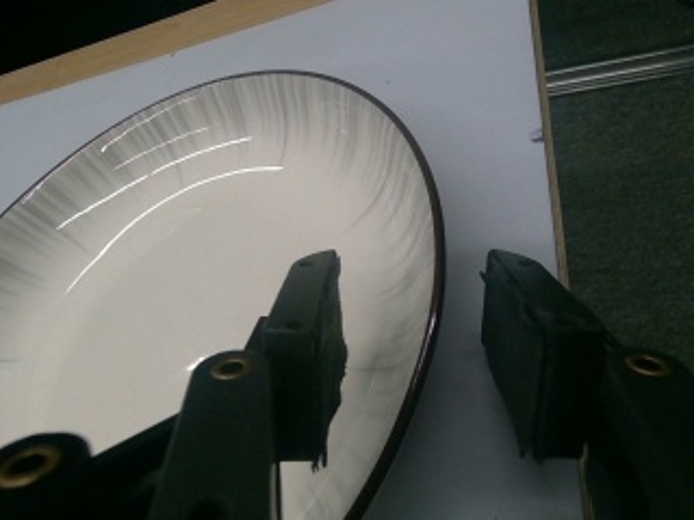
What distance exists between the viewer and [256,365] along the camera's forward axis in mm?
66

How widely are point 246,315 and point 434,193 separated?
0.075 meters

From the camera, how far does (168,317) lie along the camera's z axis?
6.45 inches

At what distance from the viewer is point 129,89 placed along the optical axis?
28.0 centimetres

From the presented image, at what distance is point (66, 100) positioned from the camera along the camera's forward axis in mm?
308

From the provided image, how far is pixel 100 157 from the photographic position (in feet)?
0.615

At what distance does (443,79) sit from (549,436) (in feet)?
0.470

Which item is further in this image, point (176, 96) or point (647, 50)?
point (647, 50)

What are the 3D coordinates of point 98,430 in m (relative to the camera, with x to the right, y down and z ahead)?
(-0.075, 0.052, 0.147)

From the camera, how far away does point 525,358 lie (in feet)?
0.245

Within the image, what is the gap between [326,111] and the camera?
150mm

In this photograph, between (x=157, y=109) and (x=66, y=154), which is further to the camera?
(x=66, y=154)

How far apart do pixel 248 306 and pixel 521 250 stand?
8.5 cm

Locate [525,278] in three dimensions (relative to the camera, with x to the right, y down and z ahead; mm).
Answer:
(32, 3, 82)

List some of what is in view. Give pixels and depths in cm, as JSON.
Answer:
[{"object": "plate", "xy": [185, 269], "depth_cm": 17.4}]

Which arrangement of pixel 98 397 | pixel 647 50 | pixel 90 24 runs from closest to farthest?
pixel 98 397 → pixel 647 50 → pixel 90 24

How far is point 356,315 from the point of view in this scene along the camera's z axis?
13.4cm

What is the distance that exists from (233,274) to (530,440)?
0.115m
